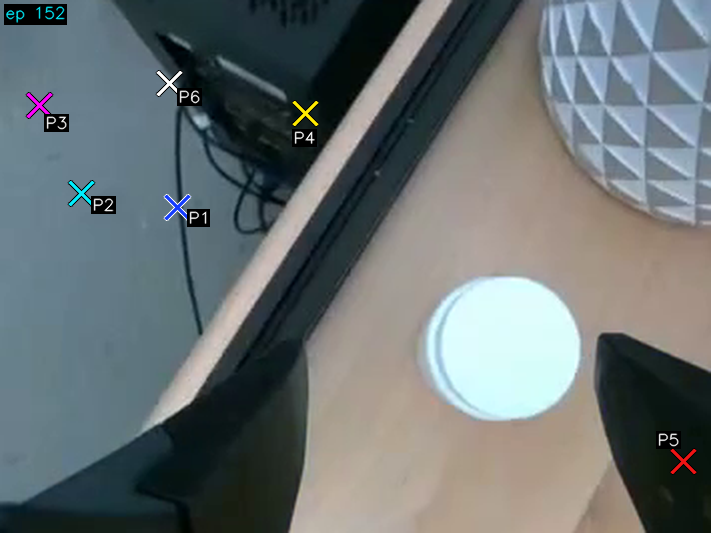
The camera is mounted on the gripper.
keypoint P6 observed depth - 111.4 centimetres
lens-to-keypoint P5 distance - 7.8 centimetres
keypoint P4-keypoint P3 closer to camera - keypoint P4
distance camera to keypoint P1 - 108.4 centimetres
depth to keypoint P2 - 110.0 centimetres
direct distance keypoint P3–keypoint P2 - 17.9 centimetres
